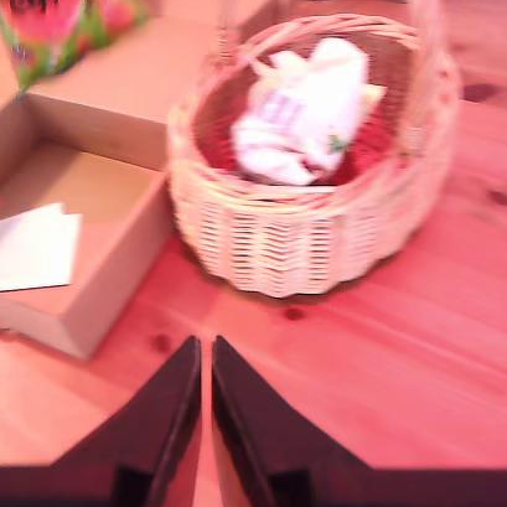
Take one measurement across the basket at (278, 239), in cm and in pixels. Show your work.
Actual size: about 19.0 cm
Edges: (170, 119), (454, 114)
Size in the image = sqrt((454 - 170)^2 + (119 - 114)^2) = 284 px
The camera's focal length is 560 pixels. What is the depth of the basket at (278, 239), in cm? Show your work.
Depth = focal length * actual size / size in the image = 560 * 19.0 / 284 = 37.5 cm
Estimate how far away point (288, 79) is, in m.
0.374
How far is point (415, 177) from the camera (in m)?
0.356
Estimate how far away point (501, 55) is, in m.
0.570
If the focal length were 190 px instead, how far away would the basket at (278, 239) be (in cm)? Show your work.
Depth = focal length * actual size / size in the image = 190 * 19.0 / 284 = 12.7 cm
